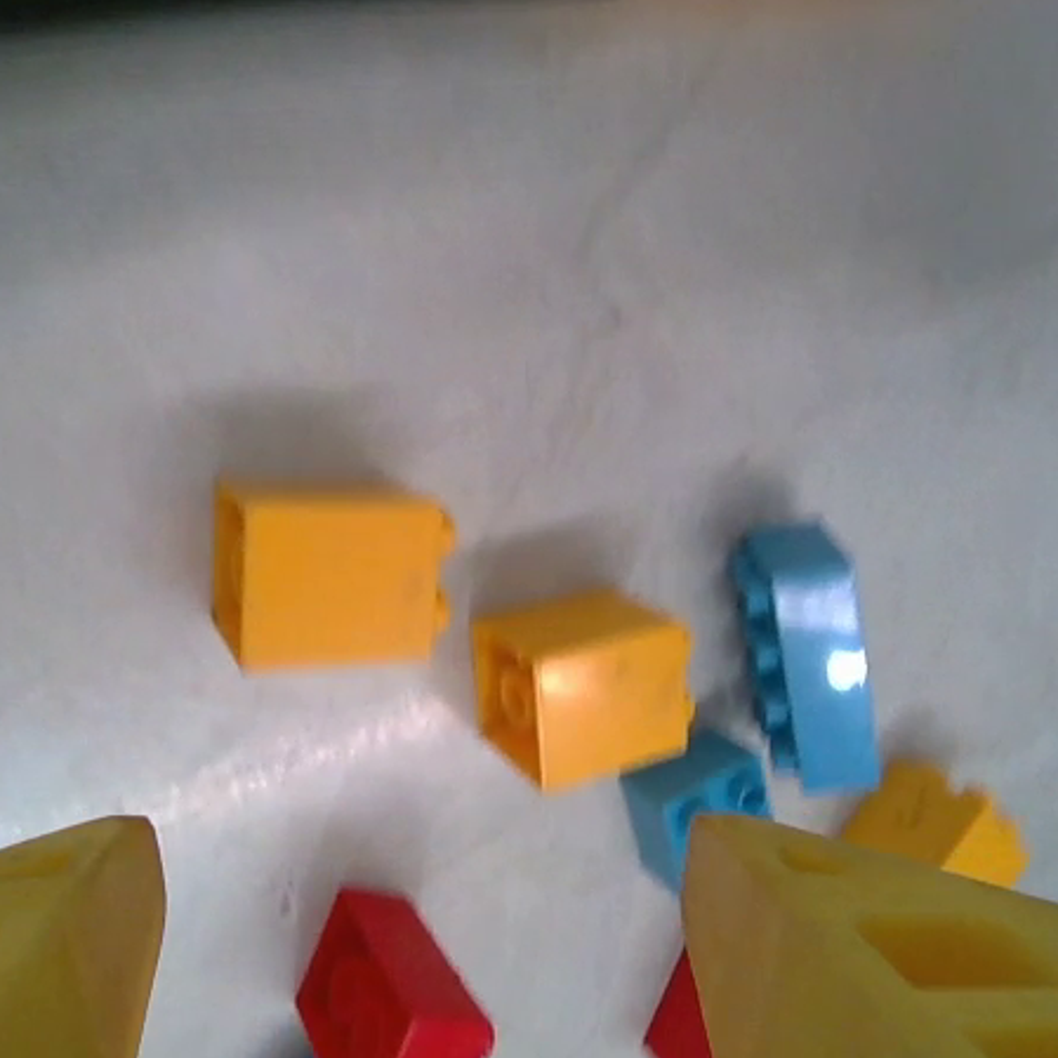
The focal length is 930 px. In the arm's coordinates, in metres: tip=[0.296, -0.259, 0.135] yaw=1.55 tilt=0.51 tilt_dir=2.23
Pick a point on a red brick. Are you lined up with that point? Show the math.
Red brick: at (392, 990)
Going straight down, the gripper lands at: (234, 650)
Gap right in the picture ≈ 0.028 m
Gap up in the picture ≈ -0.074 m
Picture right, in the arm's axes = (cos(yaw), sin(yaw)) = (cos(1.55), sin(1.55)) = (0.021, 1.000)
Picture up, in the arm's axes = (-sin(yaw), cos(yaw)) = (-1.000, 0.021)
Move = gap right * picture right + gap up * picture up = 0.028 * (0.021, 1.000) + (-0.074) * (-1.000, 0.021) = (0.075, 0.026) m
New position = tip + move = (0.296, -0.259) + (0.075, 0.026) = (0.371, -0.233) m
Length of the move = sqrt(0.075^2 + 0.026^2) = 0.079 m
Lined up (within 0.02 m)? 0.079 >= 0.02, so no
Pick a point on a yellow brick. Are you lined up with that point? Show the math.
Yellow brick: at (328, 576)
Going straight down, the gripper lands at: (234, 650)
Gap right in the picture ≈ 0.018 m
Gap up in the picture ≈ 0.012 m
Picture right, in the arm's axes = (cos(yaw), sin(yaw)) = (cos(1.55), sin(1.55)) = (0.021, 1.000)
Picture up, in the arm's axes = (-sin(yaw), cos(yaw)) = (-1.000, 0.021)
Move = gap right * picture right + gap up * picture up = 0.018 * (0.021, 1.000) + 0.012 * (-1.000, 0.021) = (-0.012, 0.018) m
New position = tip + move = (0.296, -0.259) + (-0.012, 0.018) = (0.284, -0.241) m
Length of the move = sqrt((-0.012)^2 + 0.018^2) = 0.022 m
Lined up (within 0.02 m)? 0.022 >= 0.02, so no
